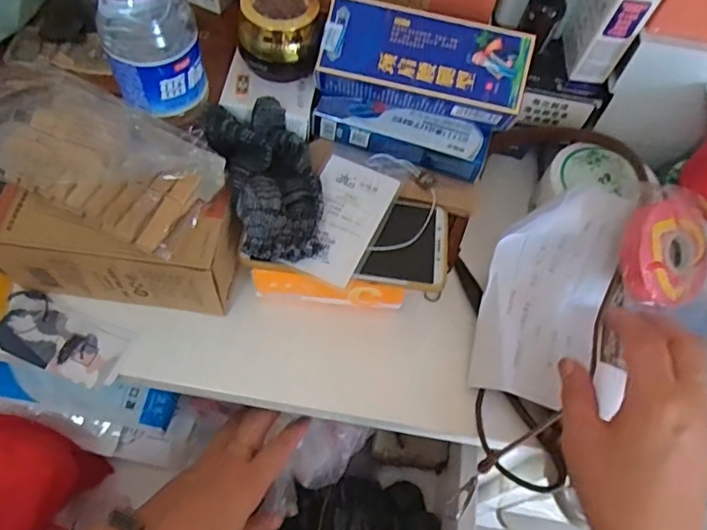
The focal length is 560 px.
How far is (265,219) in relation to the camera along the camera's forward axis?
0.39 meters

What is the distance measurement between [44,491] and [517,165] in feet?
1.70

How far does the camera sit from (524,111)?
494 mm

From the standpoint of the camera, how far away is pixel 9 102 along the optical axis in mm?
371

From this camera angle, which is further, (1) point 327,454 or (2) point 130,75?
(1) point 327,454

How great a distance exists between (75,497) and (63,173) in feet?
1.05

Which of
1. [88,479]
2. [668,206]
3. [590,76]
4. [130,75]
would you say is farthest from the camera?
[88,479]

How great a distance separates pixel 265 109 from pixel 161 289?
6.22 inches

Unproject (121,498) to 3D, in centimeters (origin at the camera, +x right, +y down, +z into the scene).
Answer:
(-22.1, 22.3, 51.8)

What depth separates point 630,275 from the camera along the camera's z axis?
0.42m

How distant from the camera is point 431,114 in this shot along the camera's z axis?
0.45m

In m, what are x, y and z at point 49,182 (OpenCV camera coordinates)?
(-0.211, -0.057, 0.381)

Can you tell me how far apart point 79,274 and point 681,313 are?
0.47 m

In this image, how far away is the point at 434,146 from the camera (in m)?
0.44

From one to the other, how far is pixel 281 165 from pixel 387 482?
32.3cm

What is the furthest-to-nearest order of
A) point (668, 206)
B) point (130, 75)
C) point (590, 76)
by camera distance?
point (590, 76) > point (668, 206) > point (130, 75)

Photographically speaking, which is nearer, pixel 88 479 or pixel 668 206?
pixel 668 206

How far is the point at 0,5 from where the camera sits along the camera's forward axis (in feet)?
1.45

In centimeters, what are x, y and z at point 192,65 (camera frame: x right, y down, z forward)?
(-10.9, -13.5, 37.5)

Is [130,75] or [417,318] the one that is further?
[417,318]

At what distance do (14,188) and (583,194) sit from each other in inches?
16.86

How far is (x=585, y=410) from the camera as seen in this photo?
1.048 ft

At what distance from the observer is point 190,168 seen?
385 millimetres
